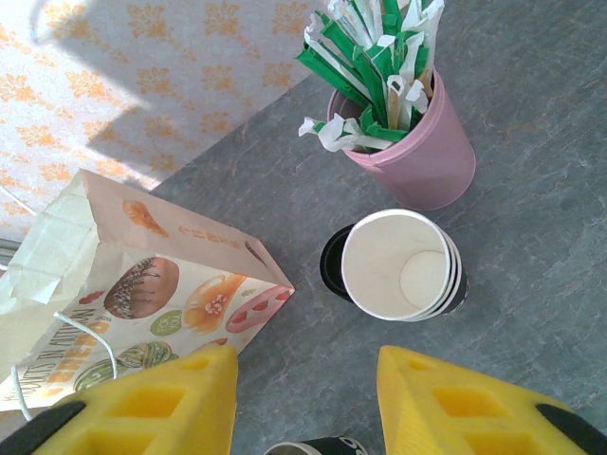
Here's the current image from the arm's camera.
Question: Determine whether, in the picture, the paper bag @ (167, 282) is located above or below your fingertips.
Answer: Above

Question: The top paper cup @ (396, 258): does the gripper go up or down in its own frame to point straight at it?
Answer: Down

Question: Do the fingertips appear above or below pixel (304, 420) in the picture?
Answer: Above

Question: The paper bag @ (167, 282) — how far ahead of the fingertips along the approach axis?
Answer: About 9.0 inches

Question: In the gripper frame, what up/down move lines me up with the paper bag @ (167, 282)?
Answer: 5.3 inches down

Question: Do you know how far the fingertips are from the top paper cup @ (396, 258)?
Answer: About 11.5 inches

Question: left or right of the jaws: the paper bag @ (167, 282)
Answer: Left

